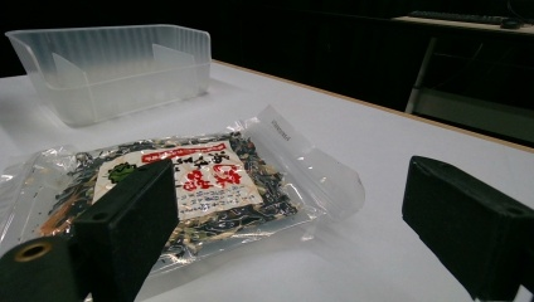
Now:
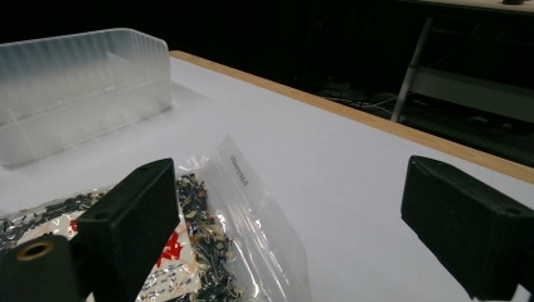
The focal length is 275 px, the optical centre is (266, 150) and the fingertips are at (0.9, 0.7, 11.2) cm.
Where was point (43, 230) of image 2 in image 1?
[119, 161]
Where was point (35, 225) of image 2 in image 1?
[111, 159]
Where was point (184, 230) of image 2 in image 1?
[240, 166]
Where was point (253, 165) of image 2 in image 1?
[295, 125]
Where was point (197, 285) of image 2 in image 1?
[259, 199]
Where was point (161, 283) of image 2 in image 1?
[228, 197]
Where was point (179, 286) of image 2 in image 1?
[244, 199]
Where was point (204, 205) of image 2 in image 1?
[254, 152]
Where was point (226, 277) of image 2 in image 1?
[283, 196]
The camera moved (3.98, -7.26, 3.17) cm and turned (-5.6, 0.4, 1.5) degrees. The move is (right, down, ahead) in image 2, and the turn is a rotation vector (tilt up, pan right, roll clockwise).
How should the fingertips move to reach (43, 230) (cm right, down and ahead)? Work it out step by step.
Match in image 1: (119, 161)
Lens distortion: small
With the camera's turn undone = (119, 161) rotated by (5.6, -0.4, -1.5) degrees = (116, 138)
Shift in y = 138 - 230 = -92 px
Pixels from centre = 138 - 150 = -12 px
Depth = (focal length * move down - pixels from centre * move ahead) / shift = (275 * (-7.26) - (-12) * 3.17) / (-92) = (-1996.5 - (-38.04)) / (-92) = -1958.46 / (-92) = 21.3 cm
Right of the camera: about -17.5 cm
Down from the camera: about 6.3 cm
Offset = (right, down, depth) - fingertips = (-17.5, 6.3, 21.3) - (0.9, 0.7, 11.2) = (-18.4, 5.6, 10.1) cm
Would the fingertips close on that exact spot? no
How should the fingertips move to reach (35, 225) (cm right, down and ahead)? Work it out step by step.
Match in image 1: (111, 159)
Lens distortion: small
With the camera's turn undone = (111, 159) rotated by (5.6, -0.4, -1.5) degrees = (108, 136)
Shift in y = 136 - 225 = -89 px
Pixels from centre = 136 - 150 = -14 px
Depth = (focal length * move down - pixels from centre * move ahead) / shift = (275 * (-7.26) - (-14) * 3.17) / (-89) = (-1996.5 - (-44.38)) / (-89) = -1952.12 / (-89) = 21.9 cm
Right of the camera: about -18.6 cm
Down from the camera: about 6.1 cm
Offset = (right, down, depth) - fingertips = (-18.6, 6.1, 21.9) - (0.9, 0.7, 11.2) = (-19.5, 5.4, 10.7) cm
Would the fingertips close on that exact spot? no
